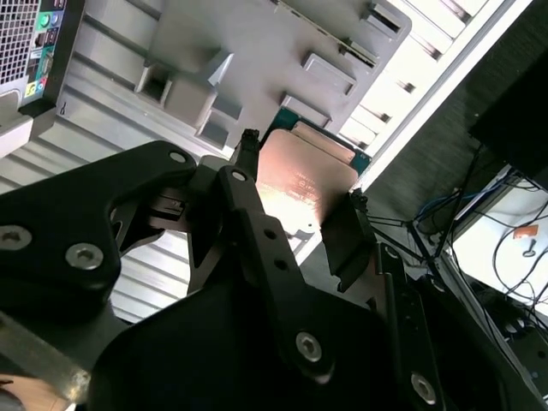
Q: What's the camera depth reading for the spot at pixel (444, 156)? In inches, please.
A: 52.5in
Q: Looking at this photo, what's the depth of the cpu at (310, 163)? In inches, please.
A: 5.5in
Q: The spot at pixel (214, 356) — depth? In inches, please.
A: 2.4in
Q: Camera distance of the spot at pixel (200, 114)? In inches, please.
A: 9.3in
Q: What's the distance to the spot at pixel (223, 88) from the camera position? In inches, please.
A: 14.3in
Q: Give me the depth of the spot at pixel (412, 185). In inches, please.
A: 55.7in
